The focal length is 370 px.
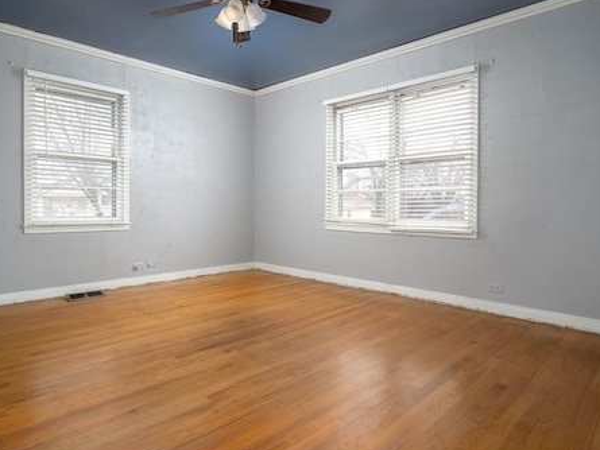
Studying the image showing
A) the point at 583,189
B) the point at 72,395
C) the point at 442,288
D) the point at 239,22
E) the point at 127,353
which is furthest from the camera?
the point at 442,288

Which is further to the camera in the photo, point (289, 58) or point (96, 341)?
point (289, 58)

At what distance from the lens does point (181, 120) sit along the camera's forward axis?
16.0 feet

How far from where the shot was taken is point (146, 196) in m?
4.52

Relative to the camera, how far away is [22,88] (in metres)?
3.40

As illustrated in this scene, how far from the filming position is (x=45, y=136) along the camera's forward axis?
361 cm

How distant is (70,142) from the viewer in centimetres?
382

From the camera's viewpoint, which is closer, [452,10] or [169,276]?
[452,10]

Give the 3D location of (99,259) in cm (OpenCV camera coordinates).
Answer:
(-236, 40, 408)

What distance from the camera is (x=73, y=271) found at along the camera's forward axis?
12.7ft

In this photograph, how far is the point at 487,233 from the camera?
3.84m

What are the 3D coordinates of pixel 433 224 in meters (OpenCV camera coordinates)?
(1.38, -0.01, 4.18)

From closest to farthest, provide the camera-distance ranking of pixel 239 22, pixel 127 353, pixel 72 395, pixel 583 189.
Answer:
pixel 72 395 < pixel 127 353 < pixel 239 22 < pixel 583 189

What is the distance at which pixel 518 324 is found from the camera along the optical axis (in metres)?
3.51

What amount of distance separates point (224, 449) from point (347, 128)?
164 inches

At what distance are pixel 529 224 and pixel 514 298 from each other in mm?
690

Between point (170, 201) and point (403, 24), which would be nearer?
point (403, 24)

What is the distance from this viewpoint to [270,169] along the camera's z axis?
566 cm

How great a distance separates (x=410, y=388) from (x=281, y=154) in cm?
397

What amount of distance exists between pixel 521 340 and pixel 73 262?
14.0 feet

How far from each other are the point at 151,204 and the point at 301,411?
3537mm

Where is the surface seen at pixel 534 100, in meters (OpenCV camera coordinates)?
(2.04, -1.11, 3.59)

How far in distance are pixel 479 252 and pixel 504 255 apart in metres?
0.21
